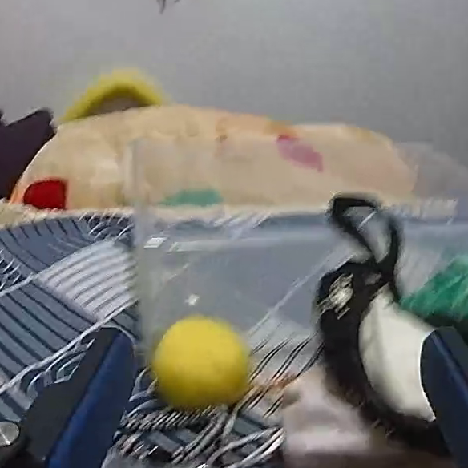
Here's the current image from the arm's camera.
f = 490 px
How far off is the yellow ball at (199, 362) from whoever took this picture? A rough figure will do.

approximately 21 centimetres

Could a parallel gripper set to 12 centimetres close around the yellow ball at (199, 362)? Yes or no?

yes

